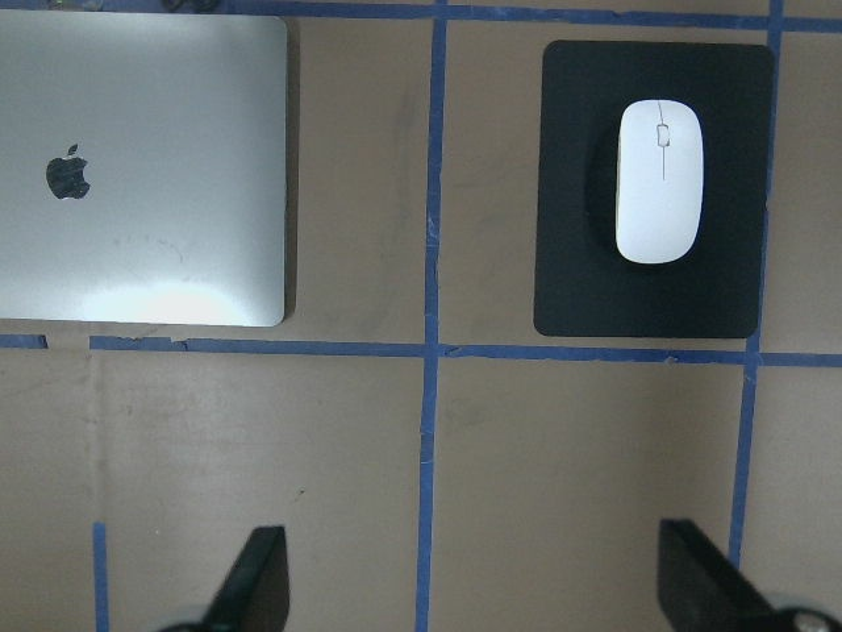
The forward offset of the mouse at <658, 181> from the gripper's fingertips along the approach axis is 265 mm.
Laterally, the notebook at <158, 237> lies away from the gripper tips by 200 mm left.
The gripper is lined up with the mouse at <658, 181> once it moves 145 mm right and 120 mm up.
Aligning the fingers with the notebook at <158, 237>, as seen in the wrist camera, takes a vertical move of 82 mm up.
